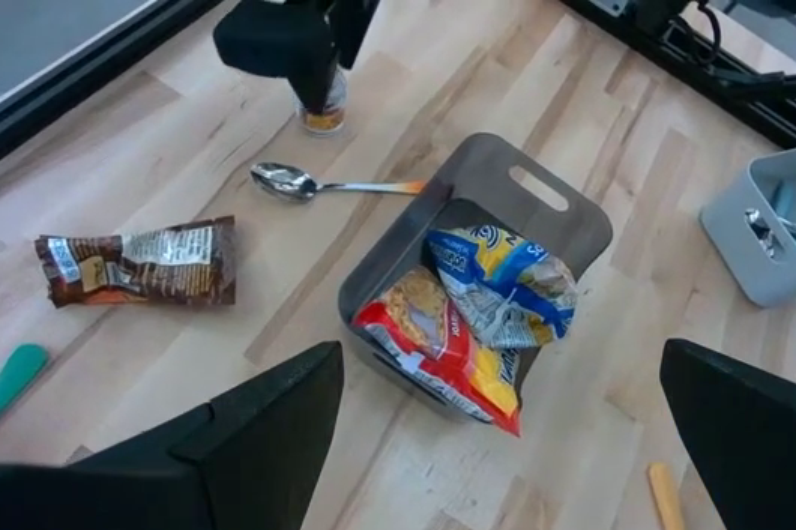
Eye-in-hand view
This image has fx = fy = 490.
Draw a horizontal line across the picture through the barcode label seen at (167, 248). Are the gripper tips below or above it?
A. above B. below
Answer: B.
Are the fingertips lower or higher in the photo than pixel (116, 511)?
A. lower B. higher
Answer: B.
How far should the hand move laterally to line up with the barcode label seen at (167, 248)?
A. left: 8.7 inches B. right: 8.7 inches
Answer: A.
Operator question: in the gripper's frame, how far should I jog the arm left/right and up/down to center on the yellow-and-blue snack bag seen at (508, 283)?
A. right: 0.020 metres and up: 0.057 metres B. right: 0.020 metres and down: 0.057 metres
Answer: B.
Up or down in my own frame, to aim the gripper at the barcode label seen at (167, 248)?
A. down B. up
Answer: A.
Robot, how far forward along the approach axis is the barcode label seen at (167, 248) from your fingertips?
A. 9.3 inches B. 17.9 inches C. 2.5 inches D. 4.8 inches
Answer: A.
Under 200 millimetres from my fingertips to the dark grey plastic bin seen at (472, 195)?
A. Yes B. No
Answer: B.
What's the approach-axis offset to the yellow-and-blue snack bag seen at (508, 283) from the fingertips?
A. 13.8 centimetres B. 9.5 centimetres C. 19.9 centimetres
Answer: C.
